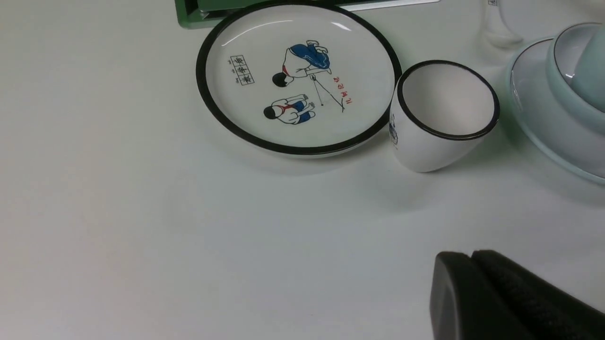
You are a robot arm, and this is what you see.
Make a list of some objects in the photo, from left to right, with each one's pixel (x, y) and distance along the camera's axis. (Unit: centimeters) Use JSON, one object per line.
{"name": "white plate", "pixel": [301, 78], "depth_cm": 40.9}
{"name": "white cup", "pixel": [441, 110], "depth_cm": 35.7}
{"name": "white ceramic spoon", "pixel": [496, 32], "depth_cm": 47.3}
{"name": "light blue cup", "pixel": [565, 52], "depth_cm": 42.9}
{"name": "white plate", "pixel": [579, 149], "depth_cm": 39.5}

